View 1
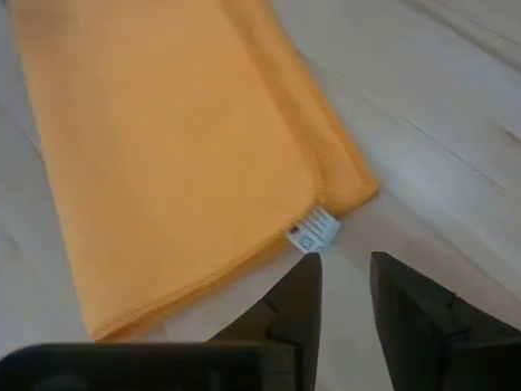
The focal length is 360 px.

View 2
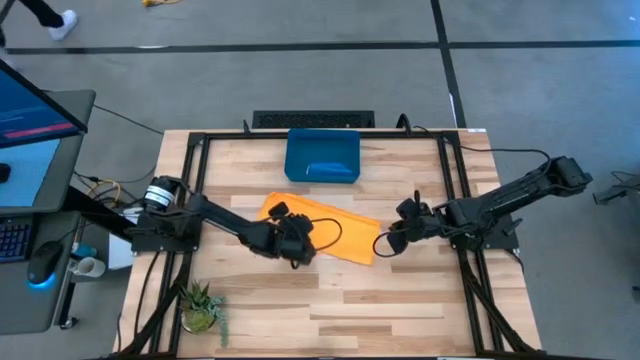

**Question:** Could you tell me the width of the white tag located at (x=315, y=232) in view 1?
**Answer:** approx. 2.0cm

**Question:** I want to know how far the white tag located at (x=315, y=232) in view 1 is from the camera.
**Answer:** approx. 16.0cm

